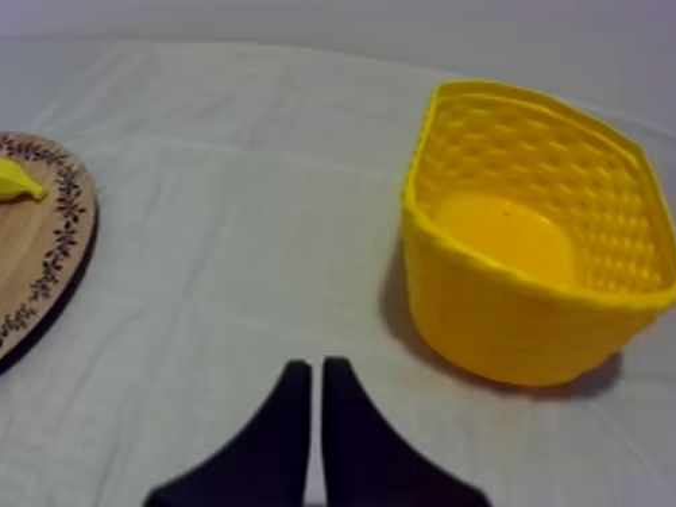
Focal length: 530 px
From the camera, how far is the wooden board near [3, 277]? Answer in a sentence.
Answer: Seen from the camera, the wooden board near [3, 277] lies at a depth of 30.2 centimeters.
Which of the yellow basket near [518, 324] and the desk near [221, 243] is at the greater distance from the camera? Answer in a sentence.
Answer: Between the yellow basket near [518, 324] and the desk near [221, 243], the more distant from the lens is the desk.
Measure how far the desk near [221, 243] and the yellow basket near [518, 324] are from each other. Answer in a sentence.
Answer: In the real scene, the desk near [221, 243] and the yellow basket near [518, 324] are separated by 20.6 centimeters, point to point.
